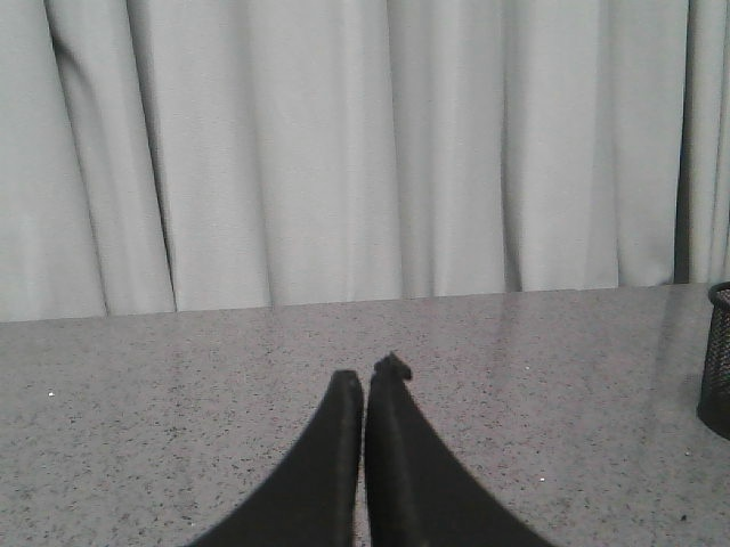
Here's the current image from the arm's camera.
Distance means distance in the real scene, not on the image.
[request] Say how far the spot at (164, 19) is from the spot at (168, 78).
[reply] About 0.054 meters
[request] Say how far the spot at (615, 105) is from the spot at (578, 220).
[reply] About 0.147 meters
[request] Say how far the spot at (157, 386) is from the spot at (86, 451).
[reply] About 0.092 meters
[request] Estimate the extra distance from the camera to the spot at (475, 312) compared with the spot at (157, 386).
[reply] About 0.156 meters
[request] Guess how far the spot at (164, 19) is from the lens.
[reply] About 0.557 meters
[request] Does the spot at (615, 105) or the spot at (168, 78) sit farther from the camera?
[reply] The spot at (615, 105)
[request] quick q: the spot at (578, 220) farther from cam than the spot at (86, 451)? (Y/N)
[reply] Y
